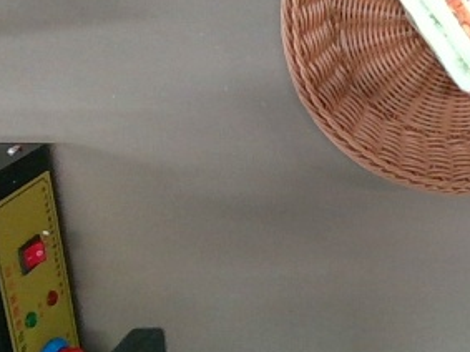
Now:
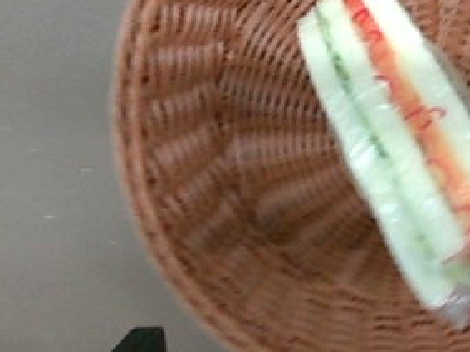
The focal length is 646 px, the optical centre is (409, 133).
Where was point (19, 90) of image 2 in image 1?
[210, 9]
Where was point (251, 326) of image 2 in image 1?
[359, 140]
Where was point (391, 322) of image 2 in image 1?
[437, 143]
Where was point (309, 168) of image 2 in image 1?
[387, 48]
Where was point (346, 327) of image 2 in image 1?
[411, 145]
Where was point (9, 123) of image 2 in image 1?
[204, 30]
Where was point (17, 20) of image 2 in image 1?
out of view
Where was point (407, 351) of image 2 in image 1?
[448, 157]
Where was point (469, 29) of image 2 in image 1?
out of view
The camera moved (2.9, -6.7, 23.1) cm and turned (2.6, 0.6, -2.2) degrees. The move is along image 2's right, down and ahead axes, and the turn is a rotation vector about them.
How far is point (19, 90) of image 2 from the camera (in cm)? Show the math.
Match in image 1: (210, 9)
Lens distortion: small
Without the rotation = (210, 9) rotated by (-2.6, -0.6, 2.2) degrees = (209, 31)
Disparity in x = 209 - 19 = 190 px
Pixels from centre = 209 - 409 = -200 px
Depth = (focal length × move right - pixels from centre × move ahead) / disparity = (646 × 2.9 - (-200) × 23.1) / 190 = (1873.4 - (-4620)) / 190 = 6493.4 / 190 = 34.2 cm
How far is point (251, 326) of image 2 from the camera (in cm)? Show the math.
Match in image 1: (359, 140)
Lens distortion: small
Without the rotation = (359, 140) rotated by (-2.6, -0.6, 2.2) degrees = (351, 167)
Disparity in y = 167 - 326 = -159 px
Pixels from centre = 167 - 133 = 34 px
Depth = (focal length × move down - pixels from centre × move ahead) / disparity = (646 × (-6.7) - 34 × 23.1) / (-159) = (-4328.2 - 785.4) / (-159) = -5113.6 / (-159) = 32.2 cm
